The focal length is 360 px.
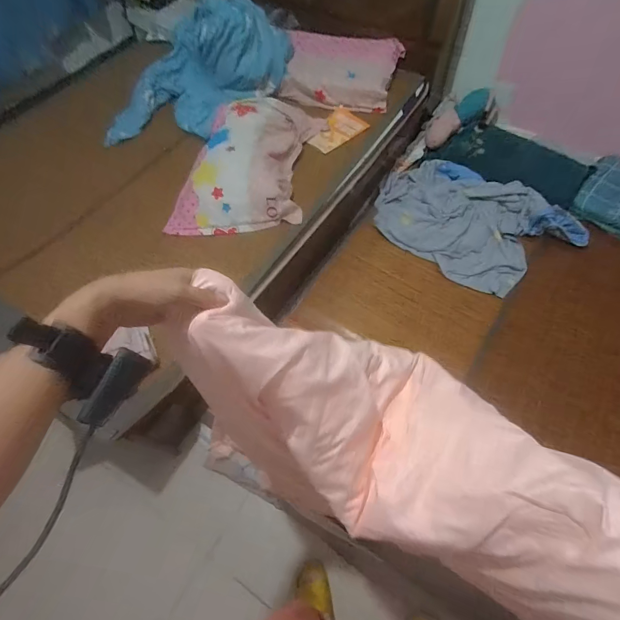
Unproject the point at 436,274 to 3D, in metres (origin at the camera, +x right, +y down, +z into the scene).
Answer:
(0.543, -0.153, 1.544)

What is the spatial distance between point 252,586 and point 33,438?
96.4cm

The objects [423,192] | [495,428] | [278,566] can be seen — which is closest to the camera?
[495,428]

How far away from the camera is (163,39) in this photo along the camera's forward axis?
2001 mm

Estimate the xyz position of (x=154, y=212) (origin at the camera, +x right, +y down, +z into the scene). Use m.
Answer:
(-0.645, -0.405, 1.538)

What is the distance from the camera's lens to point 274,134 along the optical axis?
136.2 centimetres

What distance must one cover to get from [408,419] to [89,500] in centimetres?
115.8

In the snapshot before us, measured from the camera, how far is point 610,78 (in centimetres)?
159.5

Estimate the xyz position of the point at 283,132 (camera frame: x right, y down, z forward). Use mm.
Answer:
(-97, -668, 1393)

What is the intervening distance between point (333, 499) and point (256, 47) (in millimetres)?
1702

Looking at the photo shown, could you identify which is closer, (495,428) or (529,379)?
(495,428)

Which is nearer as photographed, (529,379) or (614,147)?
(529,379)

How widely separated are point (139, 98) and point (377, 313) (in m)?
1.395

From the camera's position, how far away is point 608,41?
153.9 cm

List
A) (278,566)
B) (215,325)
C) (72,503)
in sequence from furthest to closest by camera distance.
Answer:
(72,503) > (278,566) > (215,325)

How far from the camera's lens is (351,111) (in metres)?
1.576

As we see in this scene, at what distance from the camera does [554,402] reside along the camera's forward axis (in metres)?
1.333

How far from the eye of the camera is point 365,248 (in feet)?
5.566

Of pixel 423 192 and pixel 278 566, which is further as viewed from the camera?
pixel 423 192

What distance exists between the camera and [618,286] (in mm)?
1410

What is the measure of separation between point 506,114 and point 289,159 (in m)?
1.234

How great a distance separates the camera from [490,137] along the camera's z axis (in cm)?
174.8

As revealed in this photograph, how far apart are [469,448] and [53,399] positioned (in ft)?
1.518
